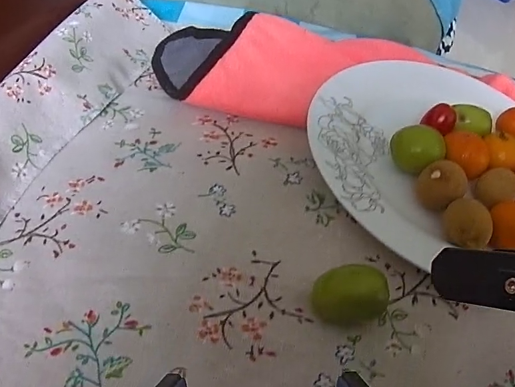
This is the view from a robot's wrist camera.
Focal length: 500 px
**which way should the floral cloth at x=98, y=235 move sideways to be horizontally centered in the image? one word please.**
right

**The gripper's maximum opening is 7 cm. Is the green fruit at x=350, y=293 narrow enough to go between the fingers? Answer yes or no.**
yes

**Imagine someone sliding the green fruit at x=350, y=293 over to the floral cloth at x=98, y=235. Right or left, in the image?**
left

